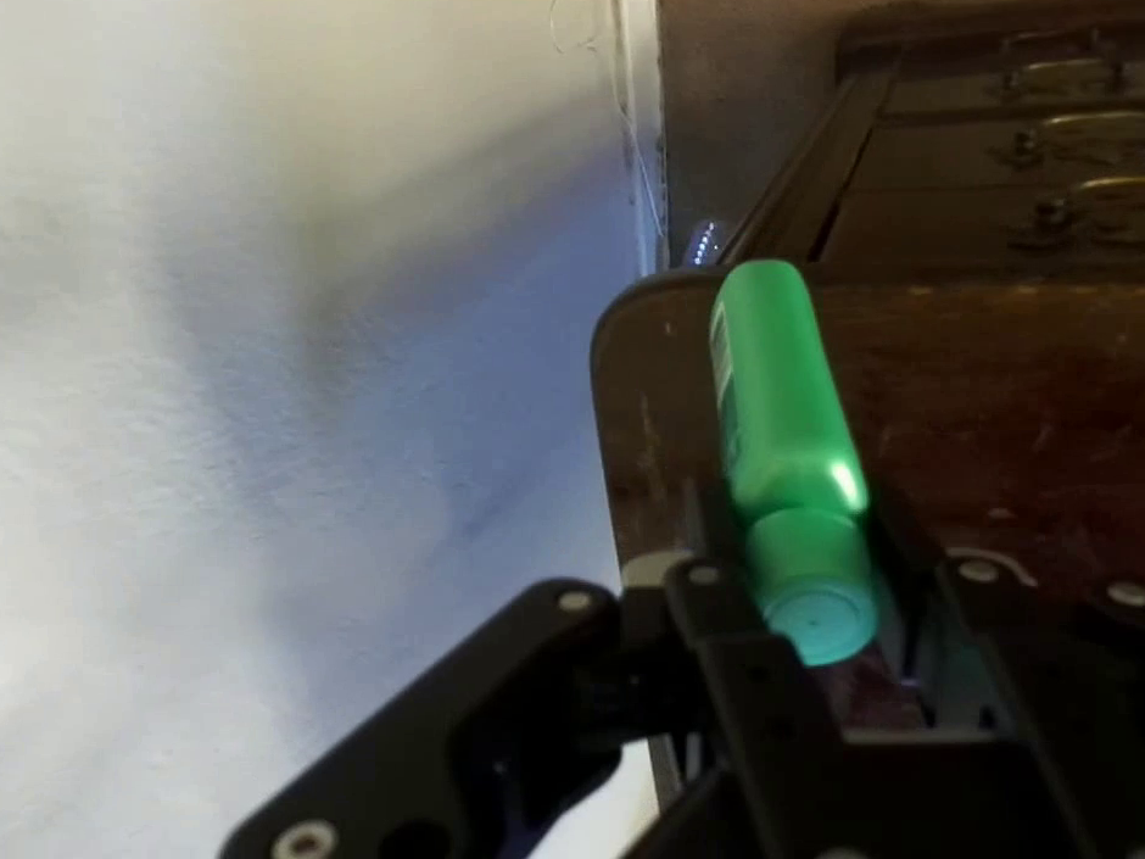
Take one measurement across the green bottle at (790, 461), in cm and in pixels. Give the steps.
Real size ≈ 2.4 cm
Edges: (726, 476), (854, 448)
Size in the image = √((854 - 726)² + (476 - 448)²) = 131 px
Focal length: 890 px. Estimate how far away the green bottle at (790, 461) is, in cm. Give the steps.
Depth = focal length × real size / size in the image = 890 × 2.4 / 131 = 16.3 cm
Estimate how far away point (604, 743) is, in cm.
12.1
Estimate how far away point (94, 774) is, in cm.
40.4
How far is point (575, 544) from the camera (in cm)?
89.6
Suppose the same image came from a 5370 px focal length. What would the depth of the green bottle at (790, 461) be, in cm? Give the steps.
Depth = focal length × real size / size in the image = 5370 × 2.4 / 131 = 98.4 cm
